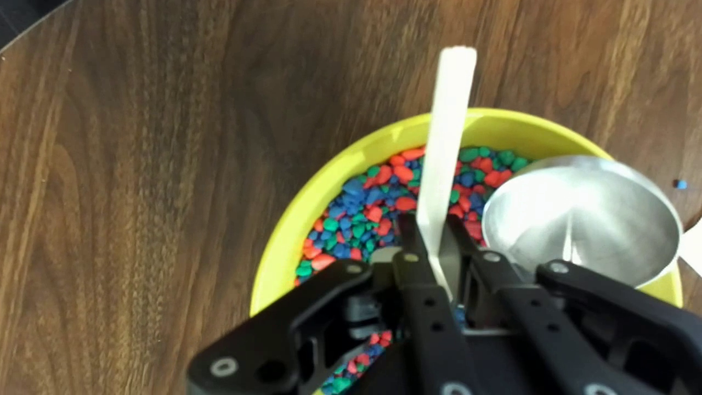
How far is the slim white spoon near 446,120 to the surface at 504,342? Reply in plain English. The real-world distance between the slim white spoon near 446,120 and the surface at 504,342 is approximately 7.3 centimeters.
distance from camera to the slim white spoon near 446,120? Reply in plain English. The distance between the lens and the slim white spoon near 446,120 is 13.6 centimeters.
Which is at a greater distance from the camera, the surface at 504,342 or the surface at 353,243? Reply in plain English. Of the surface at 504,342 and the surface at 353,243, the more distant from the viewpoint is the surface at 353,243.
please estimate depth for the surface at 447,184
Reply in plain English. The range from the camera to the surface at 447,184 is 15.1 centimeters.
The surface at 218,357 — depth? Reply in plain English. The camera is separated from the surface at 218,357 by 8.6 centimeters.
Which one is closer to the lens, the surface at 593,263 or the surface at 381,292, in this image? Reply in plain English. In this photo, of the surface at 593,263 and the surface at 381,292, the one closer to the camera is the surface at 381,292.
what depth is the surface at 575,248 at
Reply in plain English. The distance between the lens and the surface at 575,248 is 16.6 centimeters.
